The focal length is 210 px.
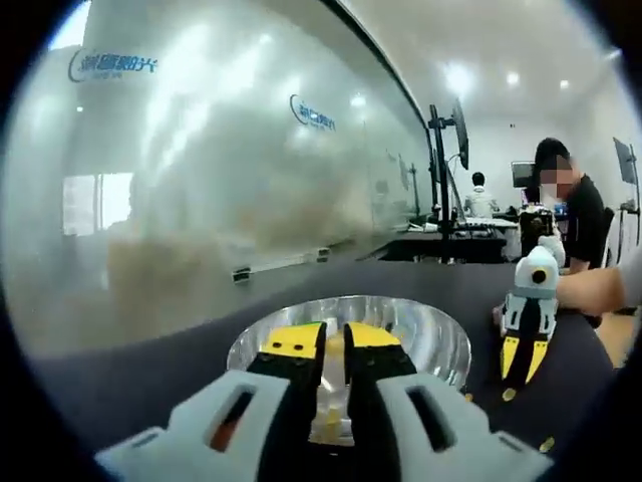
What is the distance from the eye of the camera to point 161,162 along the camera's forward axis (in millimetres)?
296

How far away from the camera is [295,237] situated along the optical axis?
2.132ft

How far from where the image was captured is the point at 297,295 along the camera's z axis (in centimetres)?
51.6

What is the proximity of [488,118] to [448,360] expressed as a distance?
4.070 metres

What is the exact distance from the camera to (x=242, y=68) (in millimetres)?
413

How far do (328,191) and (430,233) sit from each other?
921 mm

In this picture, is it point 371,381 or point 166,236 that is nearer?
point 371,381

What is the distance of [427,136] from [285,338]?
369.7cm

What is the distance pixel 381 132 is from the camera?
1260 millimetres

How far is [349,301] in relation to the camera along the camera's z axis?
0.832ft

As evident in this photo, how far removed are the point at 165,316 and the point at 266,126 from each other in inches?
20.83

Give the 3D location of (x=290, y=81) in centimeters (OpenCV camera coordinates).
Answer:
(-12.1, -49.9, 56.7)

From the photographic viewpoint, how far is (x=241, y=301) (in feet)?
1.547

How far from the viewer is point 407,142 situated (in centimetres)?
190.7

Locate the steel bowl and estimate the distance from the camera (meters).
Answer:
(442,335), 0.164 meters

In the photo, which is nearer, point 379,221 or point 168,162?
point 168,162

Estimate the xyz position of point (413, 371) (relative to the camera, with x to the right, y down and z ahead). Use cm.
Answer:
(3.3, 5.3, 6.3)

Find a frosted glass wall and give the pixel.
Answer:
(201, 172)

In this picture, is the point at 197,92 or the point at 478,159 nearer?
the point at 197,92
